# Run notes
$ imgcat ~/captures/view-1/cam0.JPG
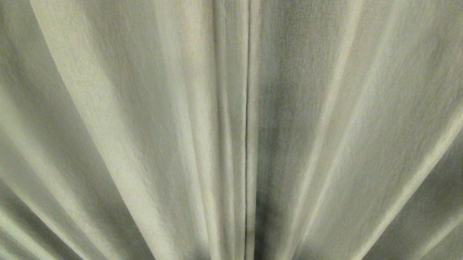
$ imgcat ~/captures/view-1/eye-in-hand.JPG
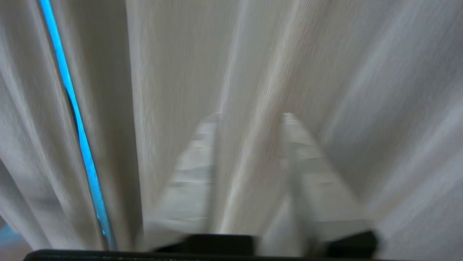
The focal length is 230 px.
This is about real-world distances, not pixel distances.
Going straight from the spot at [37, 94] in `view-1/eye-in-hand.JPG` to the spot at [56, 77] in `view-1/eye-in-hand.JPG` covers 0.059 m.
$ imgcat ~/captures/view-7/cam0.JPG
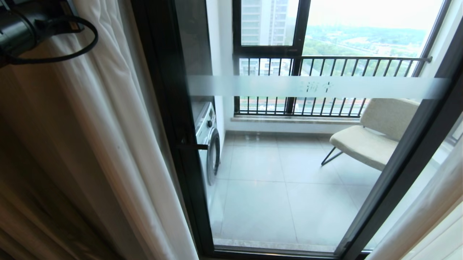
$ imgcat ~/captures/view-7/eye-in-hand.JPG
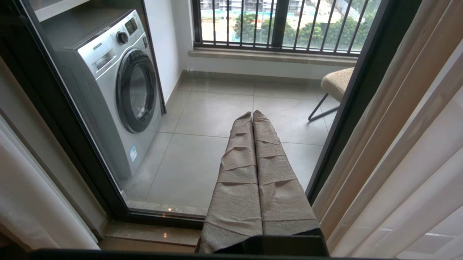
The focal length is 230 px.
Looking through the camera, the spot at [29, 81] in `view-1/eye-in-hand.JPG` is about 0.399 m away.
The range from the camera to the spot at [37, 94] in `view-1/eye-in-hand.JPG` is 0.415 m.
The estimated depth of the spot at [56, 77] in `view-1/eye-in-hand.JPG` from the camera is 0.395 m.
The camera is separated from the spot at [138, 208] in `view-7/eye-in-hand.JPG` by 1.043 m.
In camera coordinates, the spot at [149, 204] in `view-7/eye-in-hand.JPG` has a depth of 1.069 m.
